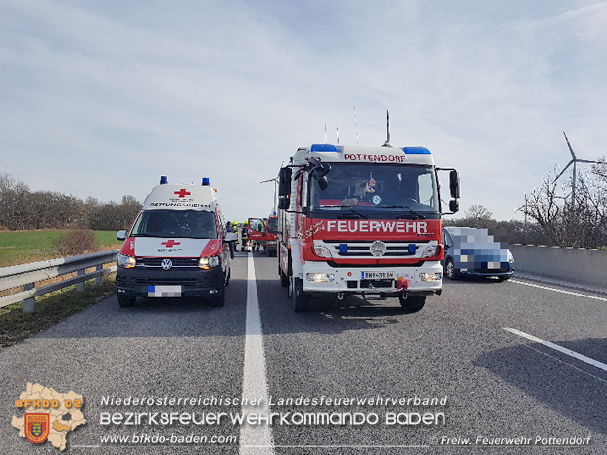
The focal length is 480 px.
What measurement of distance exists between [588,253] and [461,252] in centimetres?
353

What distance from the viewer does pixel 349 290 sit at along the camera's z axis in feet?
24.0

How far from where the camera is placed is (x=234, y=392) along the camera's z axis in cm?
421

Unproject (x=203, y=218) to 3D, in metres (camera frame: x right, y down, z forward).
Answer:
(-2.05, -0.18, 9.74)

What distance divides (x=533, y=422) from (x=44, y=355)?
496cm

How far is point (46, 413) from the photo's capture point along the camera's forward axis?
3.79 meters

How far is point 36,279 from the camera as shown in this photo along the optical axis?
7.91m

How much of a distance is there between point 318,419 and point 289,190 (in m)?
4.86

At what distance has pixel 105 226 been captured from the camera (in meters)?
78.1

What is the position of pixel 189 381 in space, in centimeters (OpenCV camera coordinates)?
(-108, 146, 453)

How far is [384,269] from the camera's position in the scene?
7.41 metres

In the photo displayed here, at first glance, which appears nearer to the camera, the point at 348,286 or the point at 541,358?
the point at 541,358

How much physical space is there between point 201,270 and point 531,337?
5.32m

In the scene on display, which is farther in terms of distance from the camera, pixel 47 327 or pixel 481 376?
pixel 47 327

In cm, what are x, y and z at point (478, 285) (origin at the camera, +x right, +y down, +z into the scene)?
(479, 158, 1308)

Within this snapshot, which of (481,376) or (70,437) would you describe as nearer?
(70,437)

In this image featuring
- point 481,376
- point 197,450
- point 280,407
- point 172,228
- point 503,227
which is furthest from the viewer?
point 503,227

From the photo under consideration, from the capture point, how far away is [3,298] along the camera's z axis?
6789 mm

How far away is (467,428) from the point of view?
11.6 feet

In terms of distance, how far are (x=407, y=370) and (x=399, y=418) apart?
49.1 inches

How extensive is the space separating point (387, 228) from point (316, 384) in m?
3.40

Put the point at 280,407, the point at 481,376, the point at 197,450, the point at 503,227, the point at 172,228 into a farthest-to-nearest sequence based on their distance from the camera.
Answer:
the point at 503,227, the point at 172,228, the point at 481,376, the point at 280,407, the point at 197,450

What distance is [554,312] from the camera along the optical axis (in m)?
8.61
